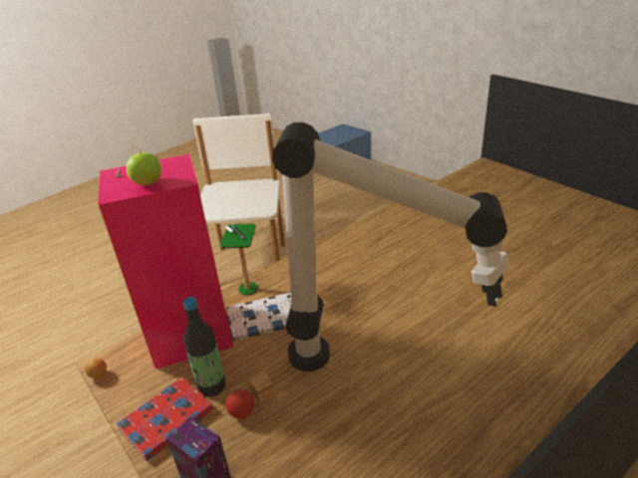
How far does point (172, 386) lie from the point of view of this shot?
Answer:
~138 centimetres.
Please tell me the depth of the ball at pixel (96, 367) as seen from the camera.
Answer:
~142 centimetres.
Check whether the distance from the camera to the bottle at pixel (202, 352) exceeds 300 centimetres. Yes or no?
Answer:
No.
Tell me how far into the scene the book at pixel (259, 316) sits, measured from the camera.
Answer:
~160 centimetres.
